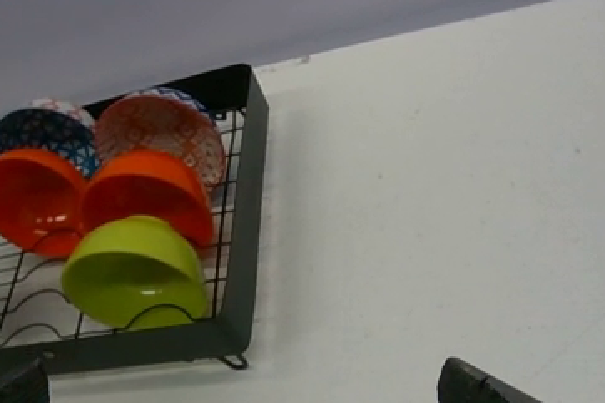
the lime green bowl at 132,273 sideways distance from gripper (centimetres; count left as positive): +9.0
the lime green bowl at 132,273 depth along approach from the jaw tips (centimetres): 25.5
